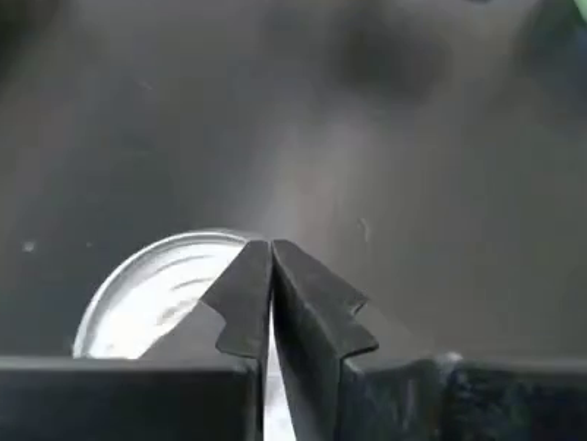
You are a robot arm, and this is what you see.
Q: lateral offset of the silver-lidded tin at column 148, row 302 from the gripper fingers?
A: 0.042 metres to the left
Q: For the silver-lidded tin at column 148, row 302, give the up-or-down offset from the gripper's boresight in the wrist image.
A: 0.051 metres down
Q: I want to know how far the silver-lidded tin at column 148, row 302 is from the camera.
A: 0.183 metres
